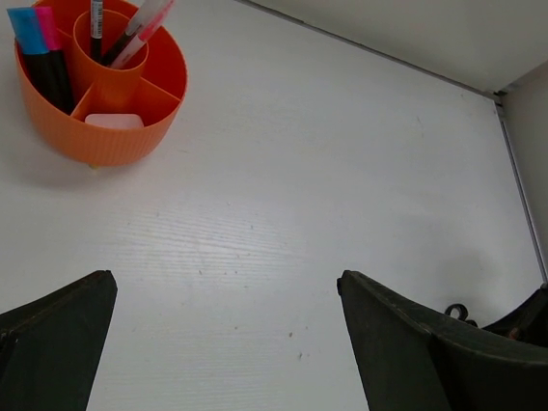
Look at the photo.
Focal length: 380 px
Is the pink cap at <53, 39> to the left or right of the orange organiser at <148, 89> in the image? left
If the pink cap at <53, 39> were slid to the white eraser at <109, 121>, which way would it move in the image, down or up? down
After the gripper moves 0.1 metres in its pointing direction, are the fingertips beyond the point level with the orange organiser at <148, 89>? no
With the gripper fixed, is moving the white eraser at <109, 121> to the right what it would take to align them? yes
